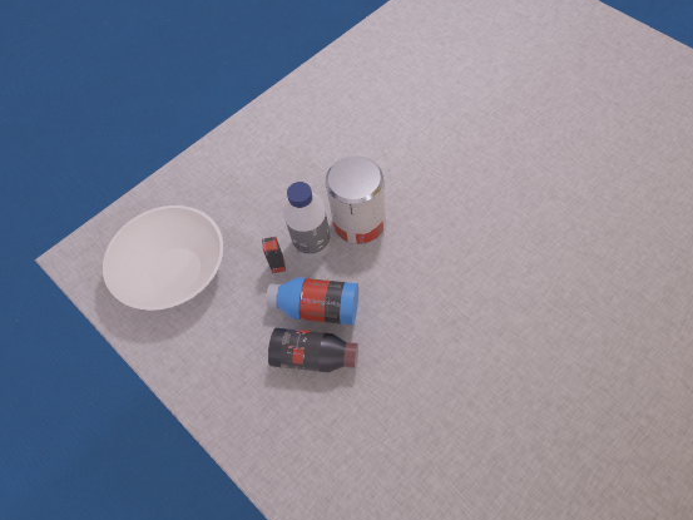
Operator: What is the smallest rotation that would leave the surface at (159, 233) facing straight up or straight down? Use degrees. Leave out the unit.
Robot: 47
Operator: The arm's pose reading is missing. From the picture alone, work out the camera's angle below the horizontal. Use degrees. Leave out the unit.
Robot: 62
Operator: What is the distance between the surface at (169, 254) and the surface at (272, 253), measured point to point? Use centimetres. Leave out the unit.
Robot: 16
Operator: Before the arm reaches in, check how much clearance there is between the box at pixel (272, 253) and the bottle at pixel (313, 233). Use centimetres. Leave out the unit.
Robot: 2
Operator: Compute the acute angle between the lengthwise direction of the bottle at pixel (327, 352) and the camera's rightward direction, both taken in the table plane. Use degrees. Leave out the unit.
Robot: 9
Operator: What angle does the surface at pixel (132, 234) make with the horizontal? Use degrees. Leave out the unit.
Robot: 56
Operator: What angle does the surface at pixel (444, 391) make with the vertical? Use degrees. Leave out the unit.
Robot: 90
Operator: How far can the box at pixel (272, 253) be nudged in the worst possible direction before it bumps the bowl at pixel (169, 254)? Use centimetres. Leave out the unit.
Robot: 5
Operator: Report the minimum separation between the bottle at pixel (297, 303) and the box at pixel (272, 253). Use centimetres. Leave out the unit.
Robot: 3
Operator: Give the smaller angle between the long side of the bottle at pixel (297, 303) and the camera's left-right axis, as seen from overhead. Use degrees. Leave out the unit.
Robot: 9
